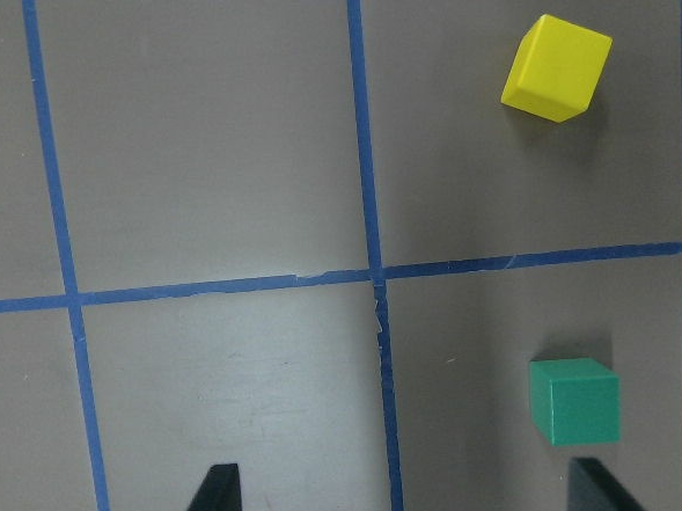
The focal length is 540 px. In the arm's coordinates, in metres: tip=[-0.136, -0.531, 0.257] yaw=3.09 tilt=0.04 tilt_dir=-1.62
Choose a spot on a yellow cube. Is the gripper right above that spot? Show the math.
Yellow cube: at (559, 58)
Spot straight below the gripper: (377, 330)
Offset right in the picture ≈ 0.121 m
Offset up in the picture ≈ 0.184 m
Picture right, in the arm's axes = (cos(yaw), sin(yaw)) = (cos(3.09), sin(3.09)) = (-0.999, 0.052)
Picture up, in the arm's axes = (-sin(yaw), cos(yaw)) = (-0.052, -0.999)
Move = offset right × picture right + offset up × picture up = 0.121 × (-0.999, 0.052) + 0.184 × (-0.052, -0.999) = (-0.130, -0.178) m
New position = tip + move = (-0.136, -0.531) + (-0.130, -0.178) = (-0.266, -0.709) m
Distance to move = √((-0.130)² + (-0.178)²) = 0.220 m
Lined up (within 0.02 m)? 0.220 ≥ 0.02, so no
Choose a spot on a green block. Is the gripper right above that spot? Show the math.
Green block: at (576, 399)
Spot straight below the gripper: (377, 330)
Offset right in the picture ≈ 0.136 m
Offset up in the picture ≈ -0.043 m
Picture right, in the arm's axes = (cos(yaw), sin(yaw)) = (cos(3.09), sin(3.09)) = (-0.999, 0.052)
Picture up, in the arm's axes = (-sin(yaw), cos(yaw)) = (-0.052, -0.999)
Move = offset right × picture right + offset up × picture up = 0.136 × (-0.999, 0.052) + (-0.043) × (-0.052, -0.999) = (-0.134, 0.050) m
New position = tip + move = (-0.136, -0.531) + (-0.134, 0.050) = (-0.270, -0.481) m
Distance to move = √((-0.134)² + 0.050²) = 0.143 m
Lined up (within 0.02 m)? 0.143 ≥ 0.02, so no
